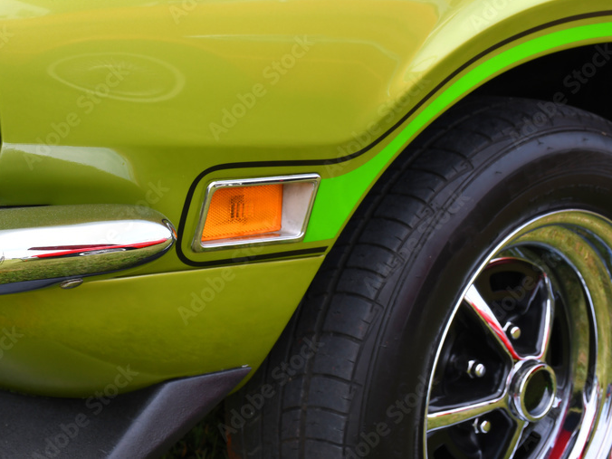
How far away from the viewer does the amber side marker light sit in cm? Return JSON. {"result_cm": 96.0}
